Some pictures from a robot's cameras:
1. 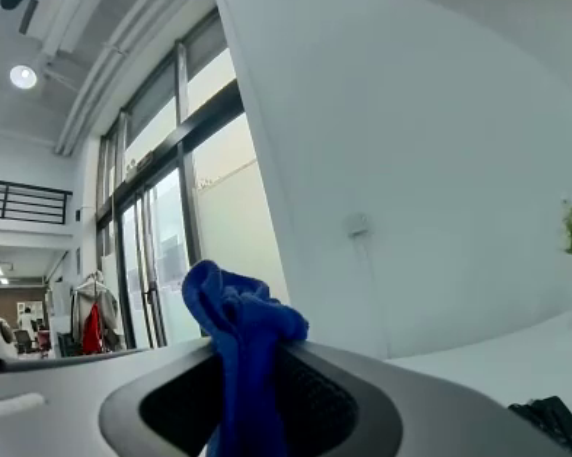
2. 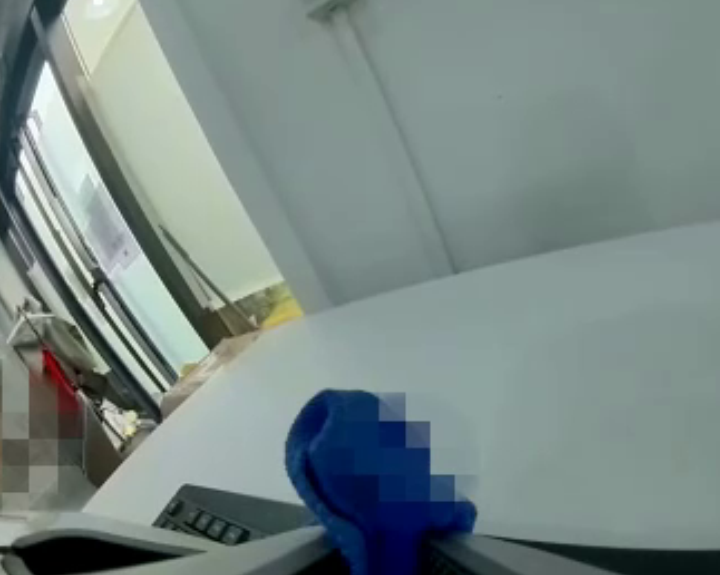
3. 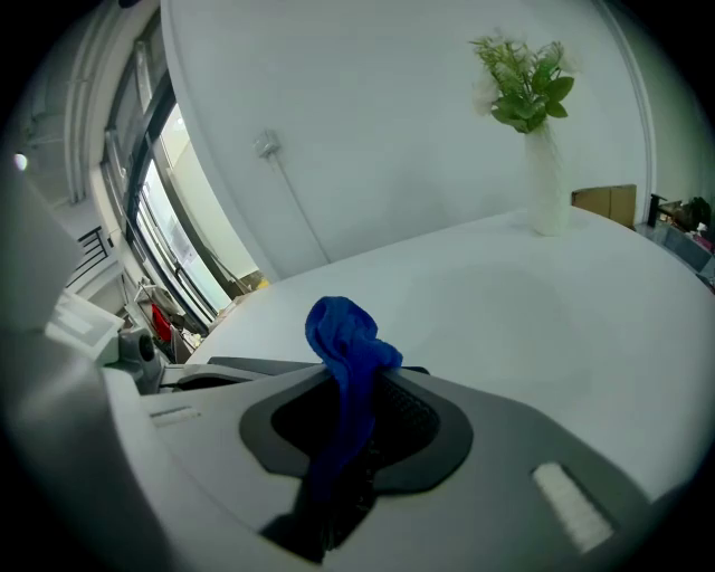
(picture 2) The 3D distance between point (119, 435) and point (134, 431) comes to 15 cm.
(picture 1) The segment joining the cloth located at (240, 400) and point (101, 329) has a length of 292 cm.
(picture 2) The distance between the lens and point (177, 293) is 145 cm.
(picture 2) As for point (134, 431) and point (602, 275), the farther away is point (134, 431).
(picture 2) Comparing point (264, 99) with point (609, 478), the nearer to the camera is point (609, 478).
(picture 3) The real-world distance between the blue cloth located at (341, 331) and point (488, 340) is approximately 14 cm.
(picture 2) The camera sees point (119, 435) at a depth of 214 cm.
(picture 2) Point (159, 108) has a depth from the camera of 114 cm.
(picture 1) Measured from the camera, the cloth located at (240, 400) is 9 cm away.
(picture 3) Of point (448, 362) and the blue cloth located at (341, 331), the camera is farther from point (448, 362).
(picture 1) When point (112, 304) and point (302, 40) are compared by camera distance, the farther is point (112, 304).
